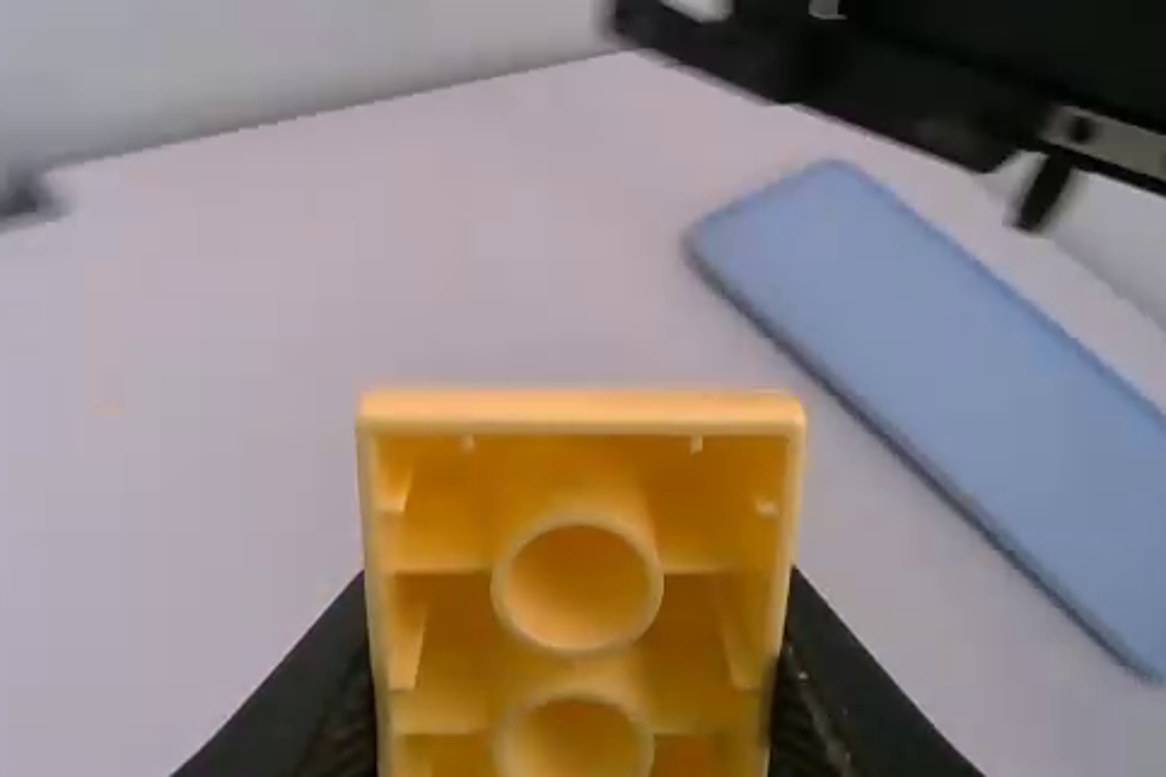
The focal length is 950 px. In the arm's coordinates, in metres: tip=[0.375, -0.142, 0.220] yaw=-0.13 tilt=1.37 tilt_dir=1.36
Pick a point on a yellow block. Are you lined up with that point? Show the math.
Yellow block: at (578, 650)
Where the gripper would land, going straight down: (573, 611)
Gap right in the image ≈ -0.005 m
Gap up in the image ≈ -0.012 m
Image right, in the arm's axes = (cos(yaw), sin(yaw)) = (cos(-0.13), sin(-0.13)) = (0.992, -0.130)
Image up, in the arm's axes = (-sin(yaw), cos(yaw)) = (0.130, 0.992)
Move = gap right × image right + gap up × image up = -0.005 × (0.992, -0.130) + (-0.012) × (0.130, 0.992) = (-0.007, -0.011) m
Target = tip + move = (0.375, -0.142) + (-0.007, -0.011) = (0.368, -0.153) m
Length of the move = √((-0.007)² + (-0.011)²) = 0.013 m
Lined up (within 0.02 m)? 0.013 < 0.02, so yes
